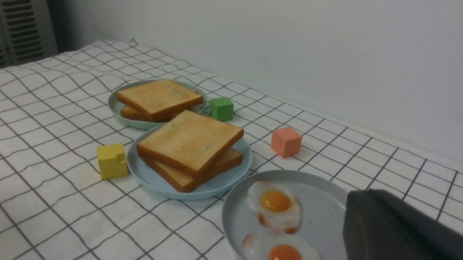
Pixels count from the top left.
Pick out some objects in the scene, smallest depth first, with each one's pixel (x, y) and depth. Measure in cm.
fried egg: [272, 243]; 38.2 cm
fried egg: [275, 205]; 43.1 cm
toasted bread slice: [182, 182]; 44.3 cm
gray plate: [322, 202]; 45.3 cm
yellow cube: [111, 160]; 45.4 cm
light blue plate: [224, 182]; 47.6 cm
toasted bread slice: [191, 143]; 47.9 cm
pink cube: [286, 142]; 52.2 cm
toasted bread slice: [127, 112]; 59.6 cm
toasted bread slice: [156, 100]; 59.7 cm
green cube: [221, 109]; 60.7 cm
light green plate: [115, 106]; 62.7 cm

